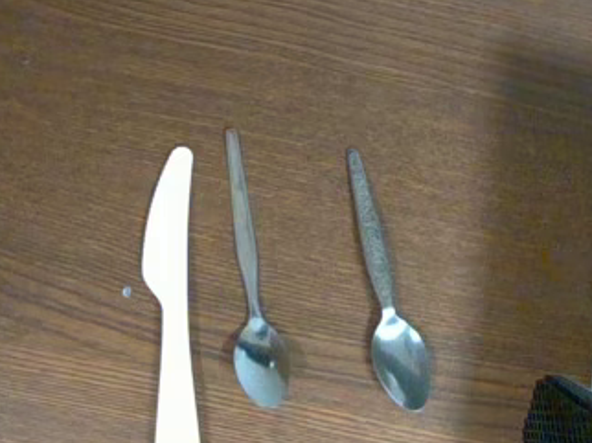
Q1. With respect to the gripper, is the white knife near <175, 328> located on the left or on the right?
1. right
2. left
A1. 2

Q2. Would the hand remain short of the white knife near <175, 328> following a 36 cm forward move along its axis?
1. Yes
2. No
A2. 2

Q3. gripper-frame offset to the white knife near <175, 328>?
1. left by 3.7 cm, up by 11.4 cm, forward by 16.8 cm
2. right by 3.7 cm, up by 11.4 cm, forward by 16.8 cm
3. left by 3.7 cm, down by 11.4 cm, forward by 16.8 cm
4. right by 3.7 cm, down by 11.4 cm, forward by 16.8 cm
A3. 3

